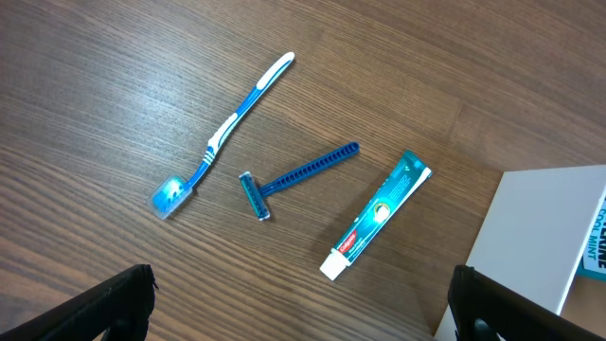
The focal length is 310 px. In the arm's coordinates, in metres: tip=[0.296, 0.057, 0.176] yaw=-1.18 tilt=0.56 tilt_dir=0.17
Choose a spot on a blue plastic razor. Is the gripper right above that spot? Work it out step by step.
Blue plastic razor: at (347, 151)
Where the gripper would land: (273, 225)
Error right in the image ≈ 0.067 m
Error up in the image ≈ 0.069 m
Image right, in the arm's axes = (cos(yaw), sin(yaw)) = (cos(-1.18), sin(-1.18)) = (0.381, -0.925)
Image up, in the arm's axes = (-sin(yaw), cos(yaw)) = (0.925, 0.381)
Move = error right × image right + error up × image up = 0.067 × (0.381, -0.925) + 0.069 × (0.925, 0.381) = (0.089, -0.036) m
New position = tip + move = (0.296, 0.057) + (0.089, -0.036) = (0.385, 0.021) m
Distance to move = √(0.089² + (-0.036)²) = 0.096 m
Lined up (within 0.02 m)? 0.096 ≥ 0.02, so no
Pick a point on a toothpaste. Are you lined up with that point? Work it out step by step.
Toothpaste: at (411, 173)
Where the gripper would land: (273, 225)
Error right in the image ≈ 0.130 m
Error up in the image ≈ 0.049 m
Image right, in the arm's axes = (cos(yaw), sin(yaw)) = (cos(-1.18), sin(-1.18)) = (0.381, -0.925)
Image up, in the arm's axes = (-sin(yaw), cos(yaw)) = (0.925, 0.381)
Move = error right × image right + error up × image up = 0.130 × (0.381, -0.925) + 0.049 × (0.925, 0.381) = (0.095, -0.102) m
New position = tip + move = (0.296, 0.057) + (0.095, -0.102) = (0.391, -0.045) m
Distance to move = √(0.095² + (-0.102)²) = 0.139 m
Lined up (within 0.02 m)? 0.139 ≥ 0.02, so no
